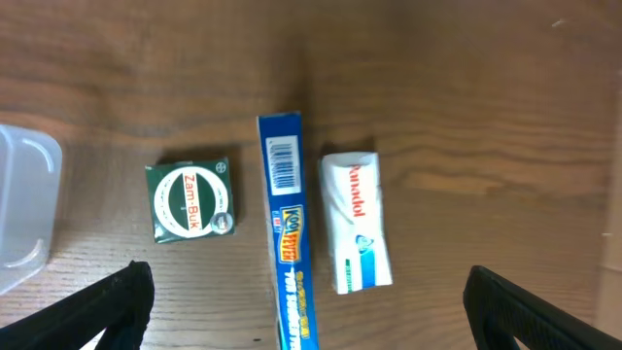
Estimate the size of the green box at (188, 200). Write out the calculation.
Real size: about 6.3 cm
Edge pixels: (150, 205), (231, 195)
Size in the image = sqrt((231 - 150)^2 + (205 - 195)^2) = 82 px
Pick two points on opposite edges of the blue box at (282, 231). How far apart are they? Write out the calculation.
Real size: about 2.4 cm
Edge pixels: (268, 233), (307, 230)
Size in the image = sqrt((307 - 268)^2 + (233 - 230)^2) = 39 px
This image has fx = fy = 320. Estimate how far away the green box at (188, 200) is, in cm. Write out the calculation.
Distance = focal length * real size / size in the image = 320 * 6.3 / 82 = 24.6 cm
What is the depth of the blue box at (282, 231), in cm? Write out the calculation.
Distance = focal length * real size / size in the image = 320 * 2.4 / 39 = 19.7 cm
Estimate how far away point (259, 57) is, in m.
0.285
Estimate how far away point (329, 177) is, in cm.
27.6
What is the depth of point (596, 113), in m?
0.368
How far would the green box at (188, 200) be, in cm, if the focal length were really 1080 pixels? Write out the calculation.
Distance = focal length * real size / size in the image = 1080 * 6.3 / 82 = 83.0 cm
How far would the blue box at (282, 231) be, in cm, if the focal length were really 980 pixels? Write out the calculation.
Distance = focal length * real size / size in the image = 980 * 2.4 / 39 = 60.3 cm
